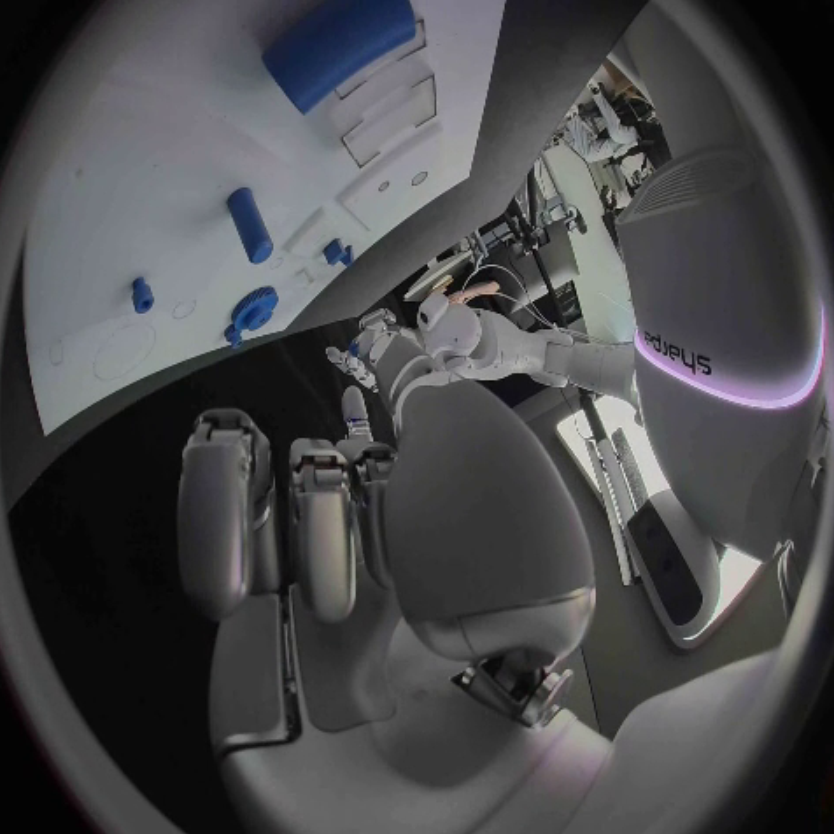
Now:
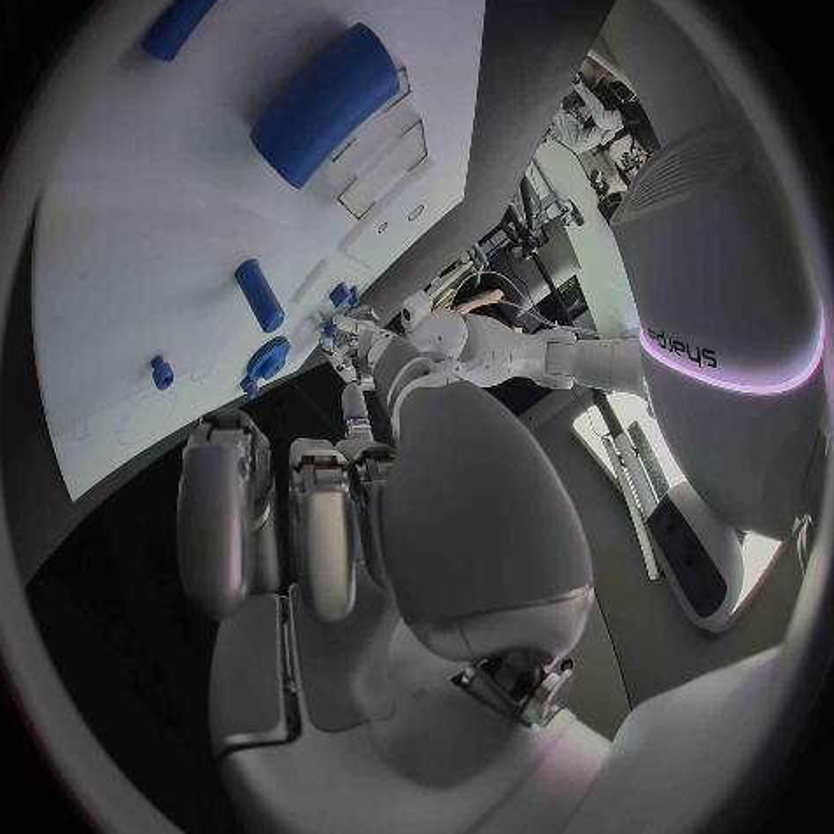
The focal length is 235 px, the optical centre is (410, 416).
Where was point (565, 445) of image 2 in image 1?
[547, 446]
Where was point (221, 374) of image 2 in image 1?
[204, 315]
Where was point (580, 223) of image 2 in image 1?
[583, 231]
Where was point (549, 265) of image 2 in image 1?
[548, 266]
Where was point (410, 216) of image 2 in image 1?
[414, 180]
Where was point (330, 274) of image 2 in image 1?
[325, 226]
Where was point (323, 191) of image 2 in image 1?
[326, 131]
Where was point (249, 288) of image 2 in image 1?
[240, 217]
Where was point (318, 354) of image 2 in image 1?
[307, 316]
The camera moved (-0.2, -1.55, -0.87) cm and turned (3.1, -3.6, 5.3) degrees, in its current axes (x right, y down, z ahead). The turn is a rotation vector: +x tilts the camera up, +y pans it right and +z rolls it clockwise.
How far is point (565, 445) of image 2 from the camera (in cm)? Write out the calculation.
Match in image 1: (547, 446)
Lens distortion: too large to triangulate
Depth by eye: about 239.4 cm
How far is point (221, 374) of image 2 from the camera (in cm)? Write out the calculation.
Match in image 1: (204, 315)
Lens distortion: too large to triangulate
Depth by eye: about 19.1 cm
